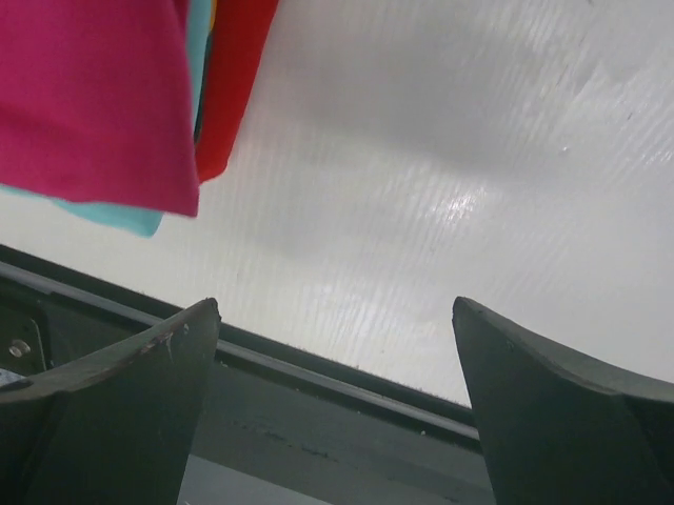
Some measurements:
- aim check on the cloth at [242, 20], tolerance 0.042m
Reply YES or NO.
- NO
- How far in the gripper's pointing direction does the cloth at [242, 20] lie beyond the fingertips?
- Approximately 3.4in
